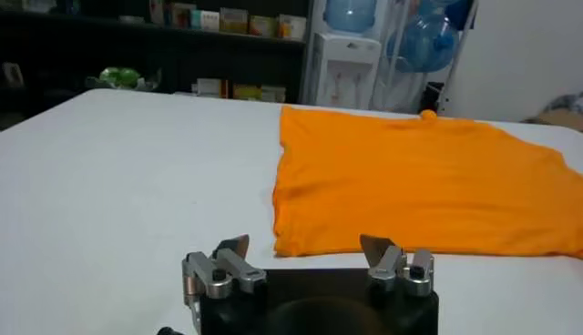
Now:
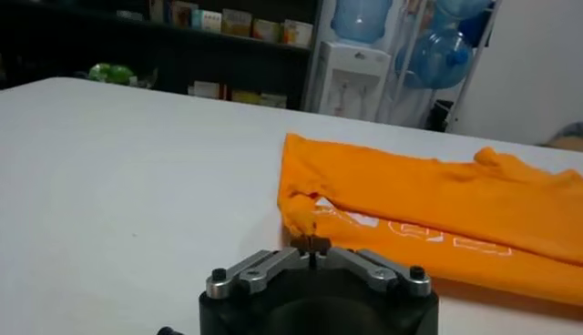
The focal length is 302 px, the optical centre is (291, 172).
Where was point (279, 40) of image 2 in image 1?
[275, 35]
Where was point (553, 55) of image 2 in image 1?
[538, 32]
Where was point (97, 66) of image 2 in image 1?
[106, 71]
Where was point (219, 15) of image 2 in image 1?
[217, 14]
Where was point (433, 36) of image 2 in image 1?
[420, 22]
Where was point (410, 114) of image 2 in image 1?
[403, 97]
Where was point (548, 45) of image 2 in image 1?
[533, 22]
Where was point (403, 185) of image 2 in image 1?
[385, 160]
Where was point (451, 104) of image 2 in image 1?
[441, 85]
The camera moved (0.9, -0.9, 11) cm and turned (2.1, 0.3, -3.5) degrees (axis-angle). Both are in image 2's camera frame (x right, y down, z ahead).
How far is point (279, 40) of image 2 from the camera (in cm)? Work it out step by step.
Match in image 1: (275, 35)
Lens distortion: small
Corrected for the turn = (275, 35) rotated by (-2.1, -0.3, 3.5) degrees = (282, 47)
Disparity in y = 47 − 40 = 7 px, too small to triangulate
Estimated depth ≈ 158.4 cm
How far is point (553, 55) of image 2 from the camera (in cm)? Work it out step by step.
Match in image 1: (538, 32)
Lens distortion: small
Corrected for the turn = (538, 32) rotated by (-2.1, -0.3, 3.5) degrees = (539, 61)
Disparity in x = 539 − 553 = -14 px
Pixels from centre = 539 − 291 = 248 px
Depth = (focal length × move right − pixels from centre × move ahead) ÷ disparity = (302 × 0.9 − 248 × 11) ÷ (-14) = (271.8 − 2728) ÷ (-14) = -2456.2 ÷ (-14) = 175.4 cm
